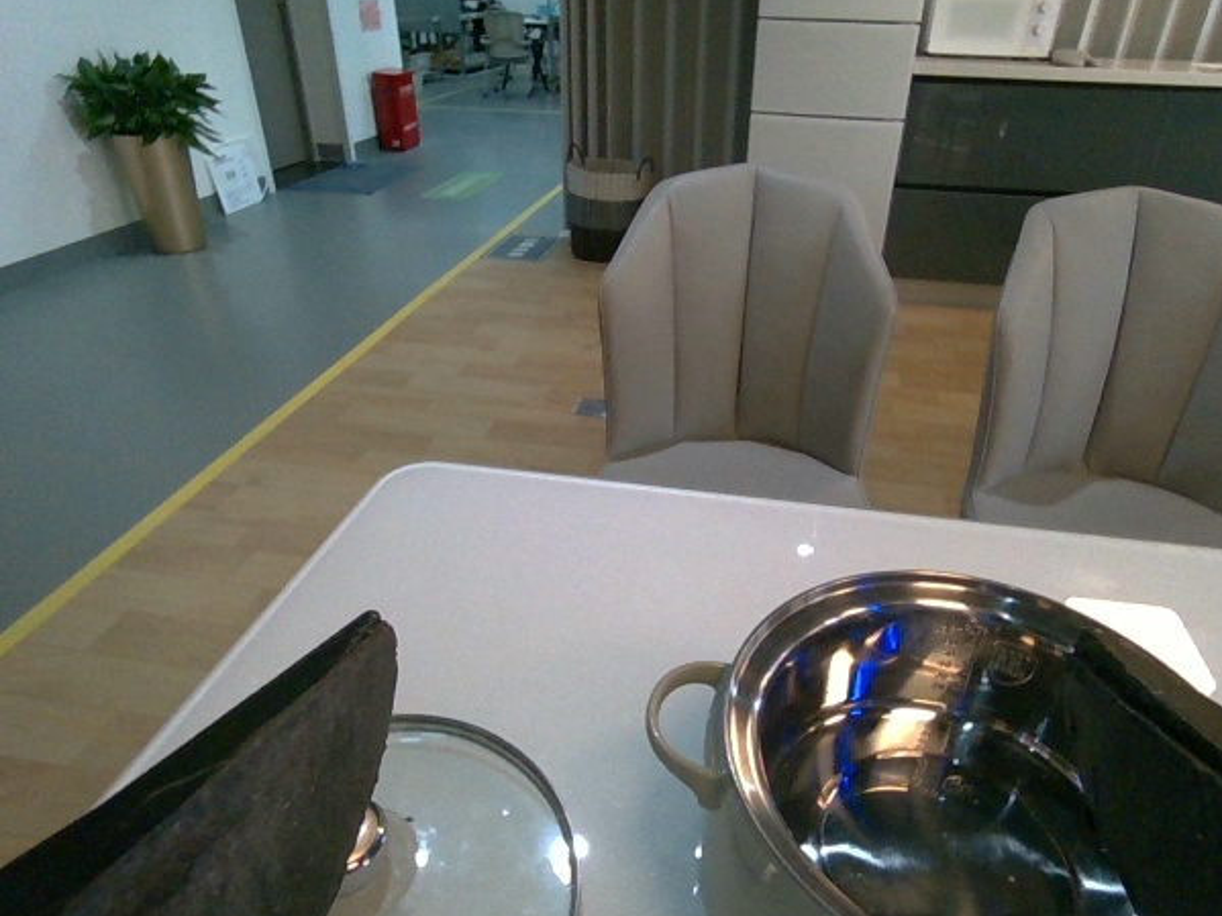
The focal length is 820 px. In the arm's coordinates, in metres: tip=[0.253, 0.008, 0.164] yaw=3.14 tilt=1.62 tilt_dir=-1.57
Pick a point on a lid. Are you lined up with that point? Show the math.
Lid: at (482, 831)
Going straight down, the gripper lands: below the picture
Error right in the picture ~ -0.102 m
Error up in the picture ~ 0.254 m
Picture right, in the arm's axes = (cos(yaw), sin(yaw)) = (cos(3.14), sin(3.14)) = (-1.000, 0.002)
Picture up, in the arm's axes = (-sin(yaw), cos(yaw)) = (-0.002, -1.000)
Move = error right * picture right + error up * picture up = -0.102 * (-1.000, 0.002) + 0.254 * (-0.002, -1.000) = (0.101, -0.254) m
Target = tip + move = (0.253, 0.008) + (0.101, -0.254) = (0.354, -0.246) m
Distance to move = sqrt(0.101**2 + (-0.254)**2) = 0.273 m
Lined up (within 0.02 m)? 0.273 >= 0.02, so no
